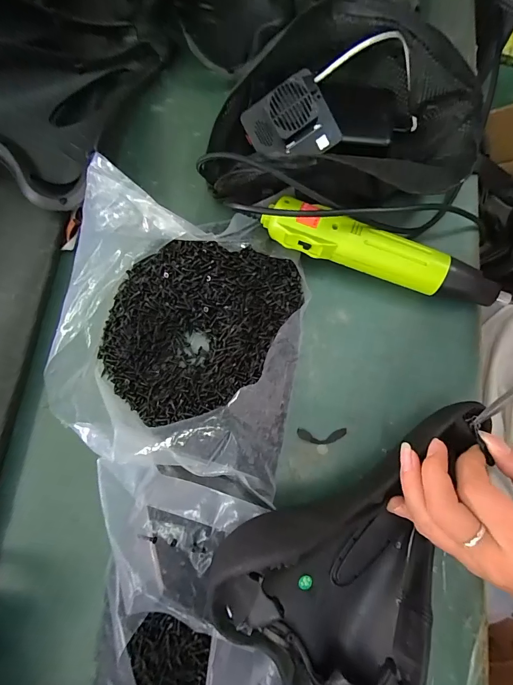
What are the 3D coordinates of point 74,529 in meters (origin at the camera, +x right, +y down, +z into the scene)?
(-0.165, 0.170, 0.320)

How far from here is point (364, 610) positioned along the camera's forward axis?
0.844ft

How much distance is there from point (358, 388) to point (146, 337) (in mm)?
209

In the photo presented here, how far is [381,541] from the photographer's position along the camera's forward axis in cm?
26.8

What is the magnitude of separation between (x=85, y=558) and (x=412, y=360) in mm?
352

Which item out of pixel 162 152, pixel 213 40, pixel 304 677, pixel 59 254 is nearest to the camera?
pixel 304 677

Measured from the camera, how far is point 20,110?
1.183 ft

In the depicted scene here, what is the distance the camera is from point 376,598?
25.8 cm

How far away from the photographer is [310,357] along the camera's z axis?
33.8 cm

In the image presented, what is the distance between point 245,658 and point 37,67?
1.839 feet

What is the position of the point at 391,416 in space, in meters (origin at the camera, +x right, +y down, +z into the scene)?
(0.128, 0.070, 0.324)

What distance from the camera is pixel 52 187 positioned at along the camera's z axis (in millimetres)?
366

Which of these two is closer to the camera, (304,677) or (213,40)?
(304,677)

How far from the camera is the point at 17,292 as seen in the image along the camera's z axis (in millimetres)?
355

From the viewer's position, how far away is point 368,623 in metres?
0.26

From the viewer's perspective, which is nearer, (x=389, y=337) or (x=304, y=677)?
(x=304, y=677)

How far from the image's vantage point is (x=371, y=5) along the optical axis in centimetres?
29.1

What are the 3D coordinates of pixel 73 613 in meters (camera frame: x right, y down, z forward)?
(-0.158, 0.234, 0.301)

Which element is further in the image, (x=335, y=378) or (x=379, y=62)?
(x=379, y=62)

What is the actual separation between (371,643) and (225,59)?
2.094 ft

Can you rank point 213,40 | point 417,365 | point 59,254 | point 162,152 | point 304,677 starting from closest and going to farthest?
point 304,677 → point 417,365 → point 59,254 → point 162,152 → point 213,40

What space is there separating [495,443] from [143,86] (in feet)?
1.69

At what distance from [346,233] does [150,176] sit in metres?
0.23
